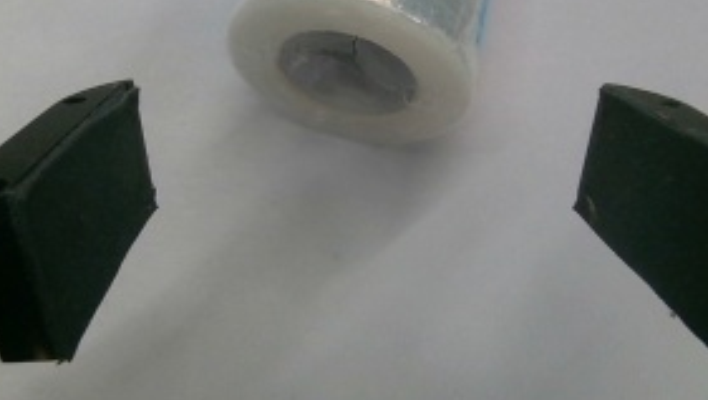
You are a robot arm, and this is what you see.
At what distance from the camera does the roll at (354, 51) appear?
13.1 cm.
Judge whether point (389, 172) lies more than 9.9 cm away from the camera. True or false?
True.
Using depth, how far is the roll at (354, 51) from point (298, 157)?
3.7 cm.
